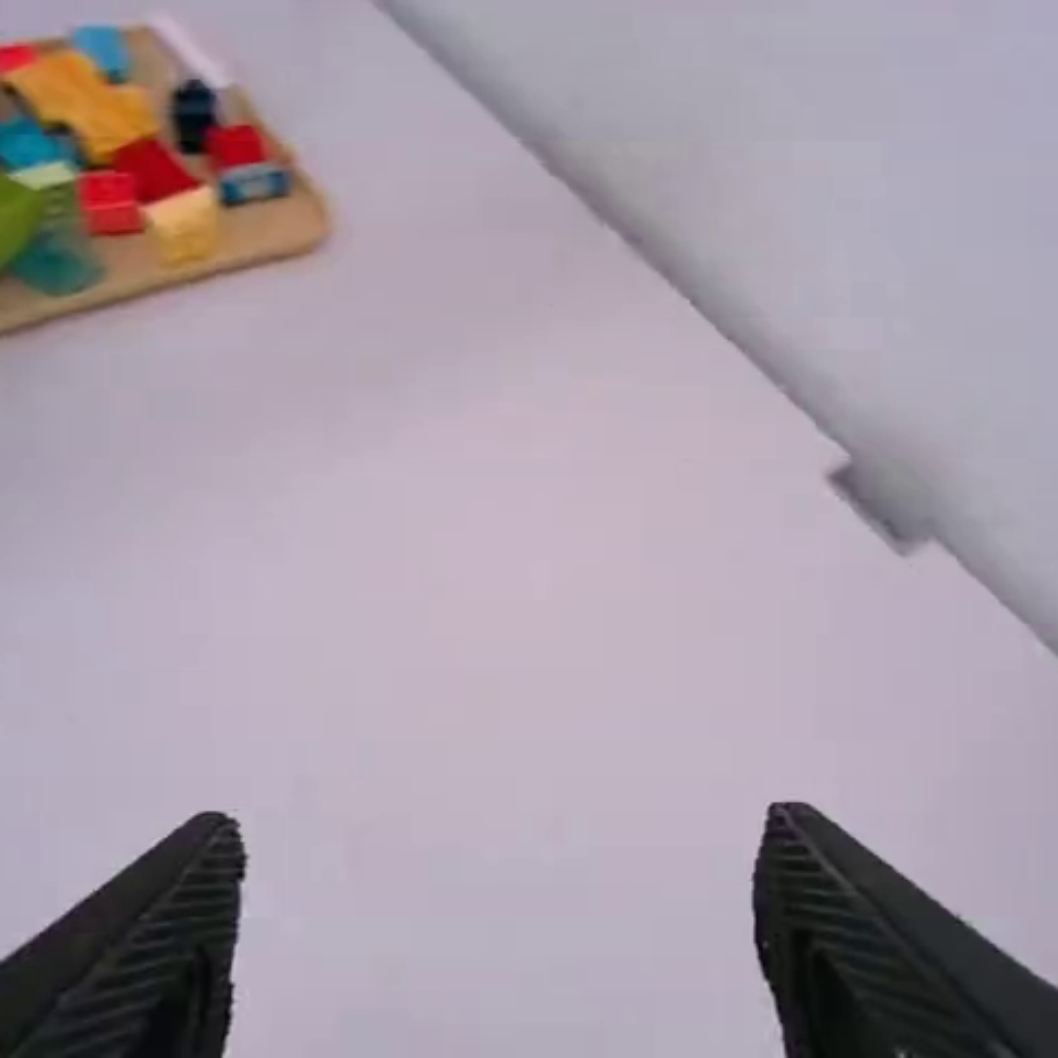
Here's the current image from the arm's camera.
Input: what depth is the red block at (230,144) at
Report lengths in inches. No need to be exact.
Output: roughly 22 in
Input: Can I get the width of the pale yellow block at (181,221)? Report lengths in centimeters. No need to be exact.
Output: roughly 4 cm
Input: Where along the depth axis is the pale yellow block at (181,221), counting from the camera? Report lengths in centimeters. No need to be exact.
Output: roughly 51 cm
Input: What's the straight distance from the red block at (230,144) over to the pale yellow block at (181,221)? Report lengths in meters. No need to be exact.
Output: roughly 0.09 m
